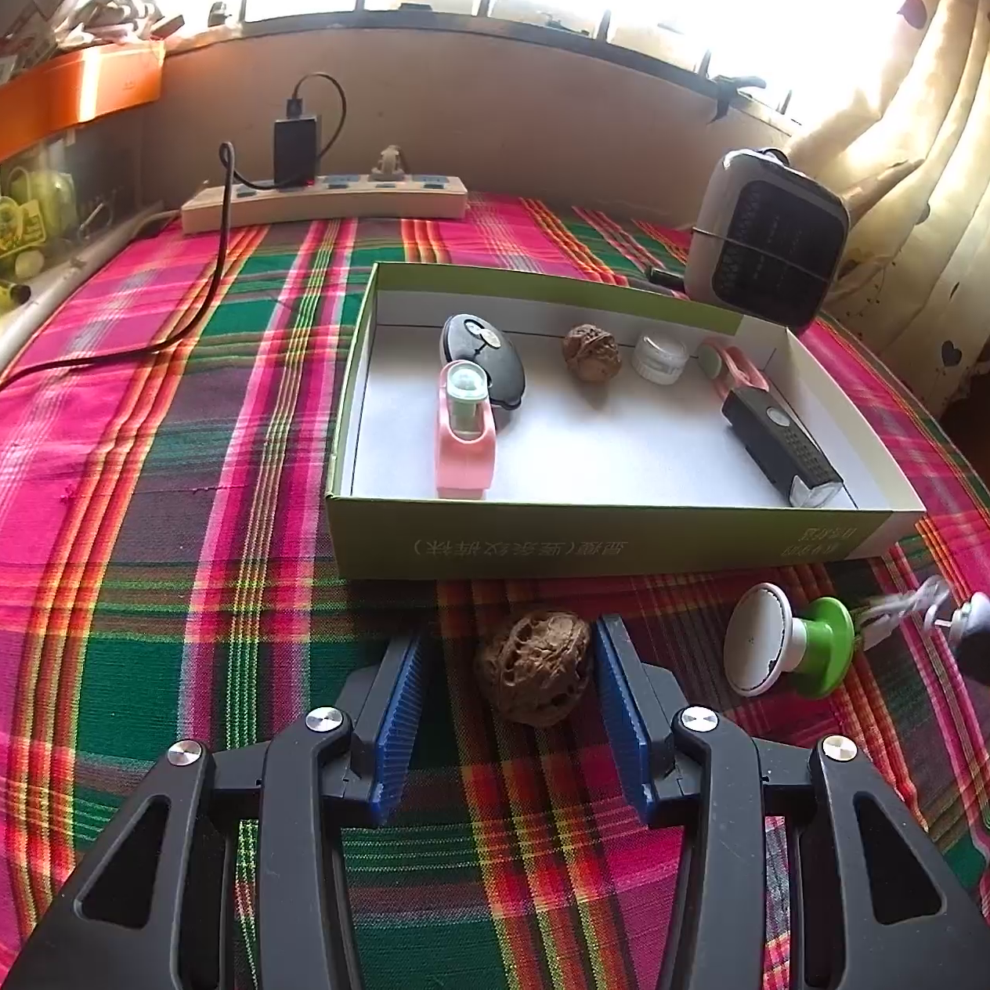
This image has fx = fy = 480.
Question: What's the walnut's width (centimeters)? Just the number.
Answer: 2.8

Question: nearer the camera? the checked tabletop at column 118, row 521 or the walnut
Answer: walnut

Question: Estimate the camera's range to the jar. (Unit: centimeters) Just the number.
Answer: 22.0

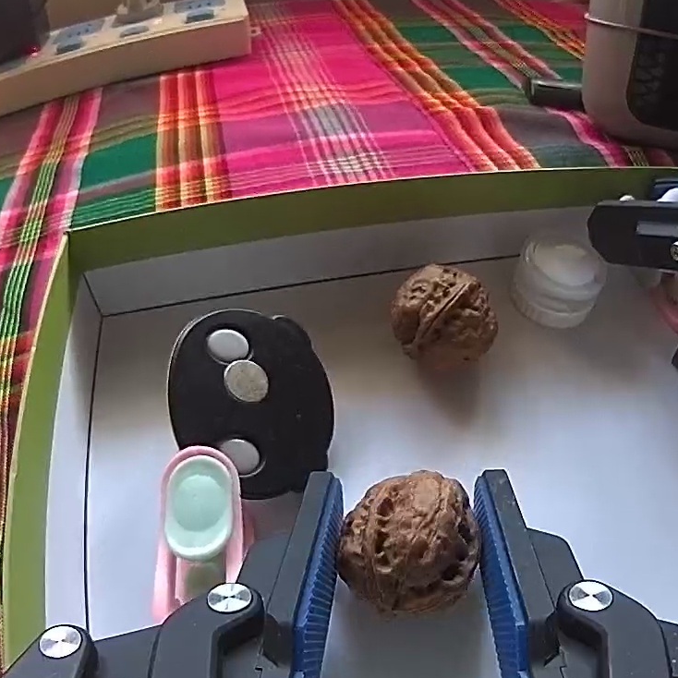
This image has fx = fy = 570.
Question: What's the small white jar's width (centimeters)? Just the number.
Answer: 2.6

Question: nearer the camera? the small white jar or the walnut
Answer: walnut

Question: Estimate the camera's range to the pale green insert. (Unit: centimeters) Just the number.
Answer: 10.0

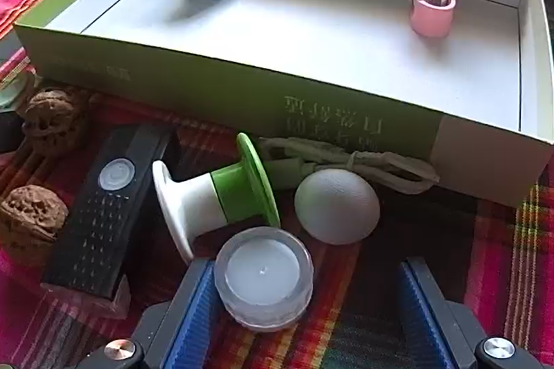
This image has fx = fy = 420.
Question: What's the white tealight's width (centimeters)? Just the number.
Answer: 2.6

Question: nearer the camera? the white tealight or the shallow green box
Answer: white tealight

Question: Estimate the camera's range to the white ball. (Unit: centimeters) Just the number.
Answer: 12.0

